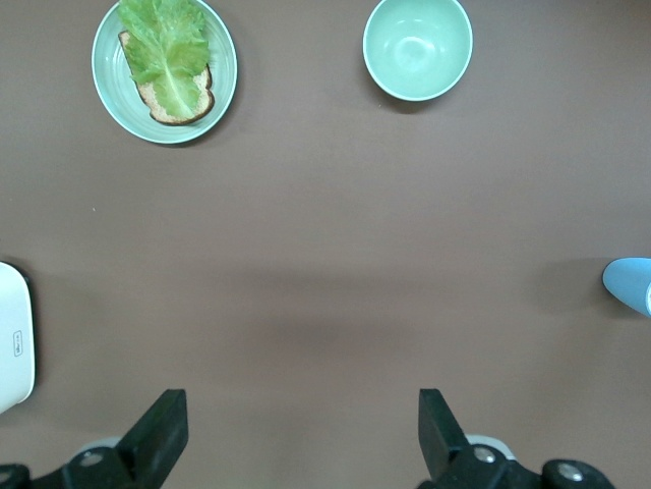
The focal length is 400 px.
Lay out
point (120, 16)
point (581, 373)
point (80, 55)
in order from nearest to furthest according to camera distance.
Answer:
point (120, 16), point (80, 55), point (581, 373)

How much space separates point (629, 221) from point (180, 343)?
69.2cm

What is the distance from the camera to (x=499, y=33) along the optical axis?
0.527 m

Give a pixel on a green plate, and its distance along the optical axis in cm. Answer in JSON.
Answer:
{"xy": [219, 97], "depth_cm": 54.8}

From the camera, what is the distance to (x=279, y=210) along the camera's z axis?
578 millimetres

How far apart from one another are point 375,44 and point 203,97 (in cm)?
24.2

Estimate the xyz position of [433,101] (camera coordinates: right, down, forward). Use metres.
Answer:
(0.146, -0.204, 0.545)

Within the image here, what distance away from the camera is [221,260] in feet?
1.947

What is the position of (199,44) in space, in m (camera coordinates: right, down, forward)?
(-0.170, -0.269, 0.515)

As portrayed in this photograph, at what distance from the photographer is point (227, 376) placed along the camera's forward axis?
0.624m

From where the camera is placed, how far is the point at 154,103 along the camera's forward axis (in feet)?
1.754

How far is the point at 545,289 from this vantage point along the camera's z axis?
58.1 centimetres

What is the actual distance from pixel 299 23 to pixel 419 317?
45.1 cm

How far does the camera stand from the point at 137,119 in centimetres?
55.2

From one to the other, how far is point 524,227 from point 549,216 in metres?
0.039

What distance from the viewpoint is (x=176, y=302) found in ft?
1.992

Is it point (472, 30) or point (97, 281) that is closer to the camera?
point (472, 30)

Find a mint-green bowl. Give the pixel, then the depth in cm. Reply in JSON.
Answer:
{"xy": [417, 46], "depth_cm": 52.3}
